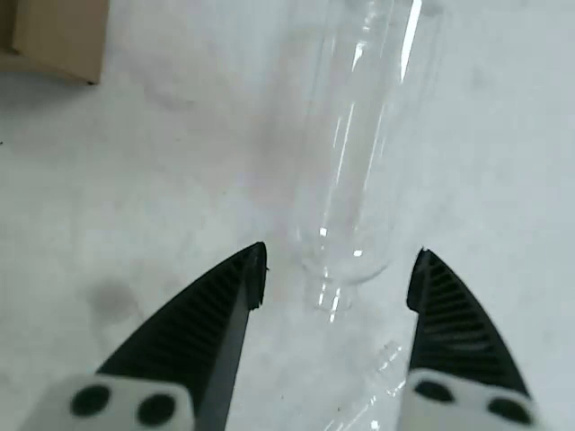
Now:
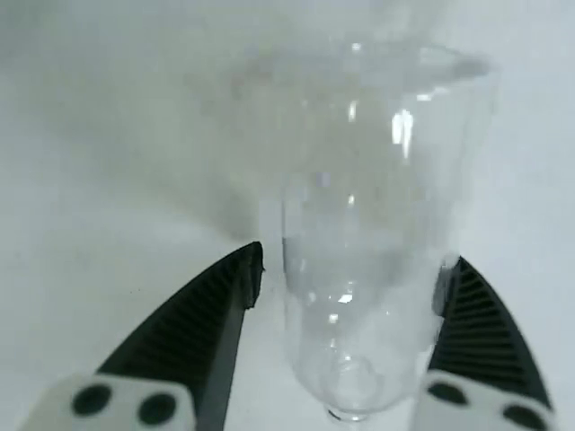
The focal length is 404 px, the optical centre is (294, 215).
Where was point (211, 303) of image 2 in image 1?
on the gripper
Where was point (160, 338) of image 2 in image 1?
on the gripper
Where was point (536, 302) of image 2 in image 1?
out of view
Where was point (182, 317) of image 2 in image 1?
on the gripper
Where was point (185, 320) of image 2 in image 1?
on the gripper
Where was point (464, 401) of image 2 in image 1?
on the gripper
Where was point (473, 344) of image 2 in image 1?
on the gripper
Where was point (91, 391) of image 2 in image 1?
on the gripper
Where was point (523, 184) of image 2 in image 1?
out of view
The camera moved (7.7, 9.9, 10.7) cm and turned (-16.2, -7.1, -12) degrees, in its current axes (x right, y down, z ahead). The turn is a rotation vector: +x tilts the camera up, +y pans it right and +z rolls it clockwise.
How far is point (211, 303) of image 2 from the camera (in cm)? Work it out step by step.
Match in image 1: it moves with the camera, so can't triangulate
Depth ~ 10.3 cm
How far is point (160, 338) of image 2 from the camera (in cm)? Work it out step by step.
Match in image 1: it moves with the camera, so can't triangulate
Depth ~ 9.1 cm
